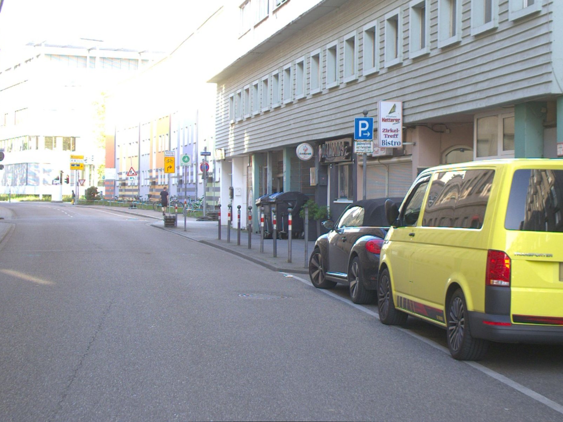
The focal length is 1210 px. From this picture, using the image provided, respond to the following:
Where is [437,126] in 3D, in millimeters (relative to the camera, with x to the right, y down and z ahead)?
(3336, -1791, 25720)

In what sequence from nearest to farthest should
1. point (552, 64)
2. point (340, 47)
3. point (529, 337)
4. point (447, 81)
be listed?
point (529, 337)
point (552, 64)
point (447, 81)
point (340, 47)

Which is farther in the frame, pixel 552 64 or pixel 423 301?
pixel 552 64

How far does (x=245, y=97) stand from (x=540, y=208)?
38.3 metres

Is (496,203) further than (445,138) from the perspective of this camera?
No

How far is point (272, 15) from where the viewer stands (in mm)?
44562

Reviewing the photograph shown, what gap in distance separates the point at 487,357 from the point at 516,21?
10.2 m

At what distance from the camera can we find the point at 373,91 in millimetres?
29215

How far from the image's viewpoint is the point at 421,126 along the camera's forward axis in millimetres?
26112

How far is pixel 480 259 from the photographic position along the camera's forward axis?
36.0ft

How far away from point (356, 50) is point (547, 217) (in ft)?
67.7

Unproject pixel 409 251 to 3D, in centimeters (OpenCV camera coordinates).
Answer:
(143, 45, 1350)

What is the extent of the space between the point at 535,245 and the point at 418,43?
15.5 metres

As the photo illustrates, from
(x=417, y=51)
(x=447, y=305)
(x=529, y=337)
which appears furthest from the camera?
(x=417, y=51)

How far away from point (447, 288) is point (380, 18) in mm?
17623

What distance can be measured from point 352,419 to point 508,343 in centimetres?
260

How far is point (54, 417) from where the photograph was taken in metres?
8.11

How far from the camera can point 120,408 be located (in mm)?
8435

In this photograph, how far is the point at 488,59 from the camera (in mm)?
21341

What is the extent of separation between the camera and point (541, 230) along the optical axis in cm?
1055

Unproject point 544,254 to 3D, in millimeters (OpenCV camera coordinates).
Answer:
(2280, 377, 10487)

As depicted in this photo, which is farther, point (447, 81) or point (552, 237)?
point (447, 81)

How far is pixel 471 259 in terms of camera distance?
11.2 meters
